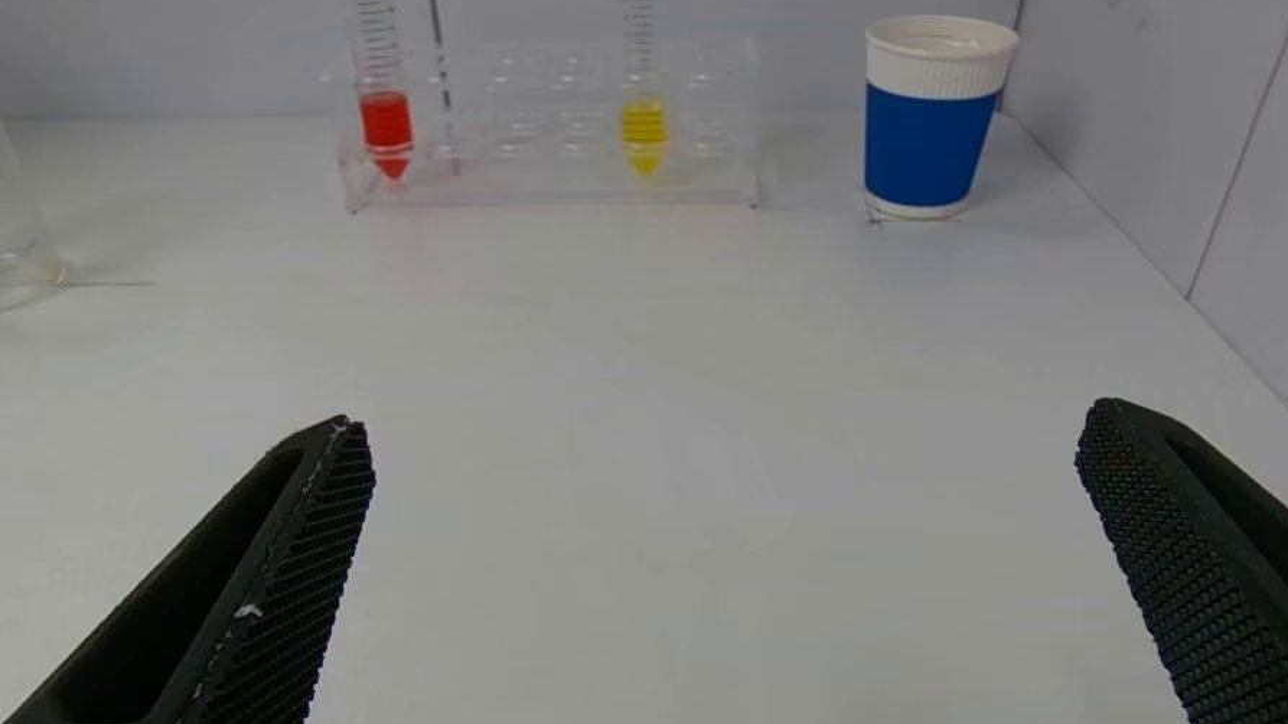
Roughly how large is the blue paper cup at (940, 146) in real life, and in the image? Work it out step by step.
True size: about 11.1 cm
Edges: (939, 217), (942, 17)
Size in pixels = sqrt((942 - 939)^2 + (217 - 17)^2) = 200 px
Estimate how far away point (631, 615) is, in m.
0.287
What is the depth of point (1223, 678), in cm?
9.2
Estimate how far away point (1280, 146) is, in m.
0.376
